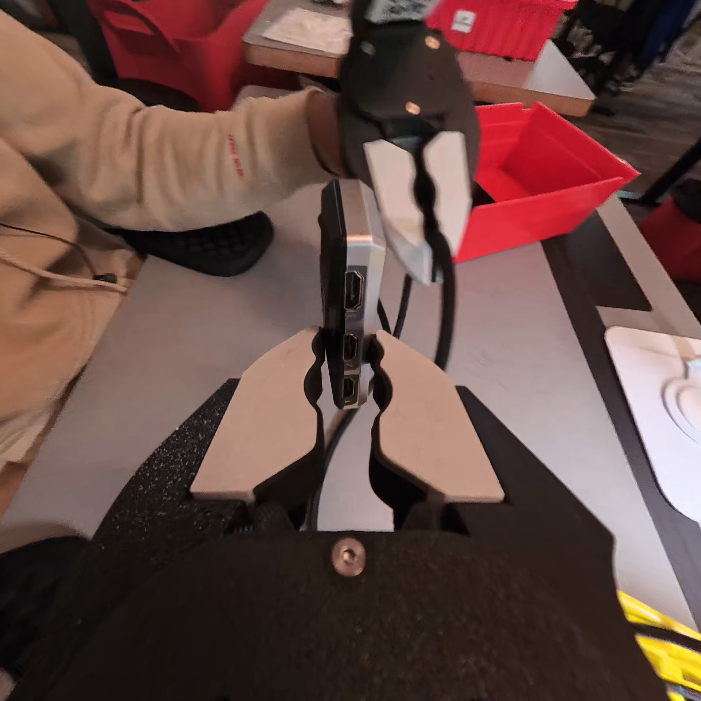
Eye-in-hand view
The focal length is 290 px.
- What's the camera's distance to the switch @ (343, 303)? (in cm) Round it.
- around 11 centimetres
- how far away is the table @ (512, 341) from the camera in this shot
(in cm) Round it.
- around 37 centimetres
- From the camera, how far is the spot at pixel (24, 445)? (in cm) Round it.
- around 26 centimetres
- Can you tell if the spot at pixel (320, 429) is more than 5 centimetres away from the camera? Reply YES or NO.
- YES
